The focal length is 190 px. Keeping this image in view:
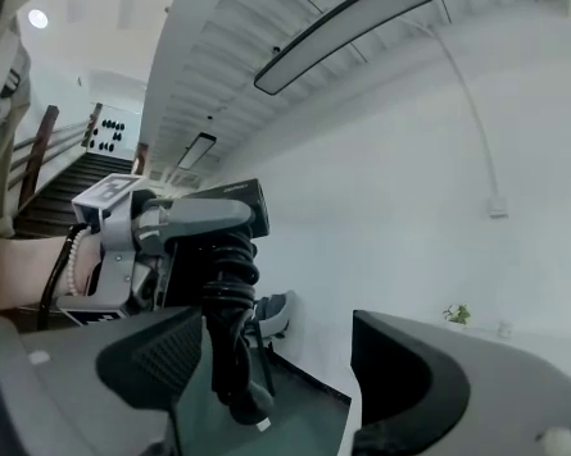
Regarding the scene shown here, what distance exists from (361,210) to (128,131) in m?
6.657

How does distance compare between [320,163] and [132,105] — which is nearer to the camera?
[320,163]

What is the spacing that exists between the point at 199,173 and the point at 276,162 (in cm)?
221.2

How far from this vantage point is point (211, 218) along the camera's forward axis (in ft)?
0.522

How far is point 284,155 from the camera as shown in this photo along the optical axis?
5.885ft

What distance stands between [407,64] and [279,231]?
1.645 metres

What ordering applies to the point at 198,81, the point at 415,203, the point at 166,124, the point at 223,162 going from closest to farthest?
the point at 415,203 < the point at 198,81 < the point at 166,124 < the point at 223,162

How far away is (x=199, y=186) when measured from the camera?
3700mm

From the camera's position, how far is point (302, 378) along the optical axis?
1335 millimetres

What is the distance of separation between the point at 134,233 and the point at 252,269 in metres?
0.109

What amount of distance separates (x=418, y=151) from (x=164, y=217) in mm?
1230

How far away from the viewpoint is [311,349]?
1.372 meters

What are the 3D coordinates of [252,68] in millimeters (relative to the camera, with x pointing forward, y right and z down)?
(1275, -261, -1305)

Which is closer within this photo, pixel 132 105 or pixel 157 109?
pixel 157 109

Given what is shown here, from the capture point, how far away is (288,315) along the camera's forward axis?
136.4 centimetres

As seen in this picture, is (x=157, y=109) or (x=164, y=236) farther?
(x=157, y=109)

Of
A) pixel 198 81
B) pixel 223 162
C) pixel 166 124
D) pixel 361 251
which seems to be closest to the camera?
pixel 361 251

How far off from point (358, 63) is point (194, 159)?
2188mm

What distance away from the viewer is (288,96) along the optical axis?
162.8 centimetres

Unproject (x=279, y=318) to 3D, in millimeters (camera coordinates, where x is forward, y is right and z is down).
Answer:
(1241, -39, 606)

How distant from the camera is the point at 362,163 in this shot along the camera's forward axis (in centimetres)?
119.6

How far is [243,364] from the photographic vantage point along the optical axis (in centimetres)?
13.2

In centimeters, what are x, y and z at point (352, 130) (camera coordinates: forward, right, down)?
(125.8, 48.7, -69.9)
